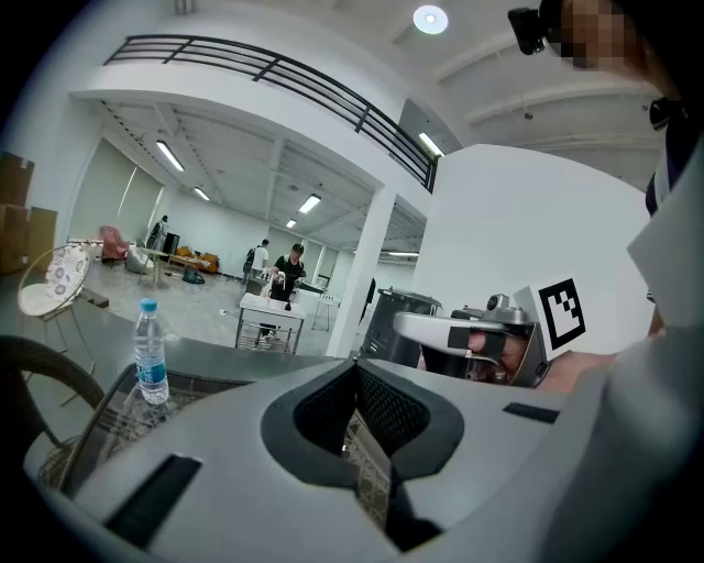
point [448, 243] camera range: 1.99 m
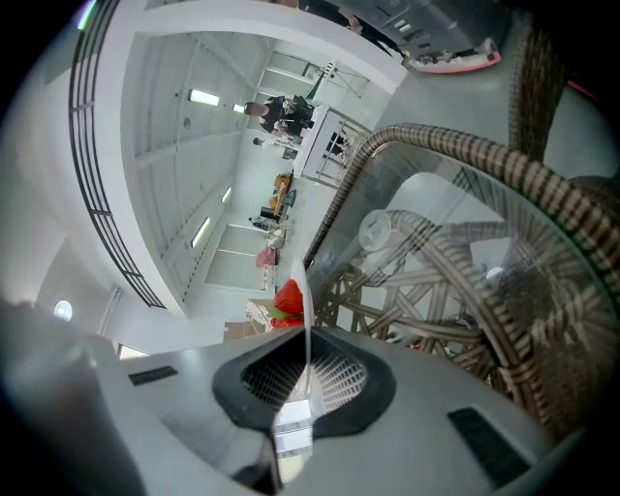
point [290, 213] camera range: 4.93 m
